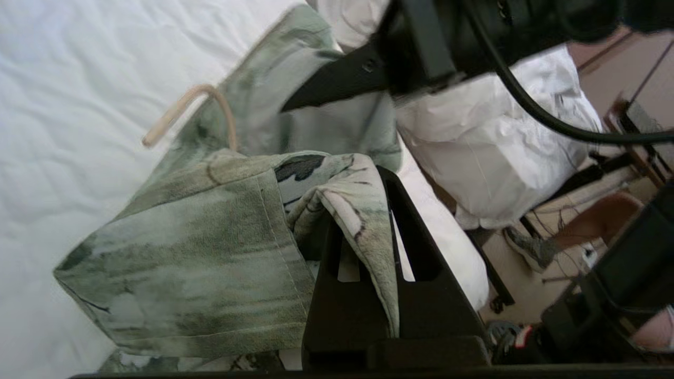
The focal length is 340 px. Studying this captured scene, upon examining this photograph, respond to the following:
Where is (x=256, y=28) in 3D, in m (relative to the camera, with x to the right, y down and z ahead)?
(-0.147, -0.311, 0.646)

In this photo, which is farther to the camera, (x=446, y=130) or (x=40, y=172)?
(x=446, y=130)

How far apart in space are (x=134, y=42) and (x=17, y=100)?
0.576 ft

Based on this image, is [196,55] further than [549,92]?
No

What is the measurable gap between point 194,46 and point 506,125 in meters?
0.90

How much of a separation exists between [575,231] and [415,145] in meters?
1.02

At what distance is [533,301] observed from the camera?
1659 mm

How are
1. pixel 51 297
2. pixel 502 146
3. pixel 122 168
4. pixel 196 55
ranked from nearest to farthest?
pixel 51 297
pixel 122 168
pixel 196 55
pixel 502 146

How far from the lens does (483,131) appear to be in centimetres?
104.3

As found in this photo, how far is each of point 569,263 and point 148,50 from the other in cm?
226.6

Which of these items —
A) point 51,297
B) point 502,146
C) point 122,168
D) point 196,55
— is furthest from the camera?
point 502,146

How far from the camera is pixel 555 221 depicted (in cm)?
190.5

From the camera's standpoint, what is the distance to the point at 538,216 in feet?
6.16

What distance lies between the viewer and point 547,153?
3.544ft

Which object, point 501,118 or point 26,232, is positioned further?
point 501,118

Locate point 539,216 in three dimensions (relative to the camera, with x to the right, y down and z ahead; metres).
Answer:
(1.142, 0.126, 1.889)

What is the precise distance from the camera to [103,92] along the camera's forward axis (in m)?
0.45

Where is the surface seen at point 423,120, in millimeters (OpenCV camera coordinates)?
(271, -223, 1052)

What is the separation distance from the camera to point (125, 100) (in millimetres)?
456

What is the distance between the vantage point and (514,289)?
1644 millimetres

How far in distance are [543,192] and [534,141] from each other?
168 millimetres

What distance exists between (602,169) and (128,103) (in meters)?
1.53

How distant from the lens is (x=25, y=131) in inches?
15.01
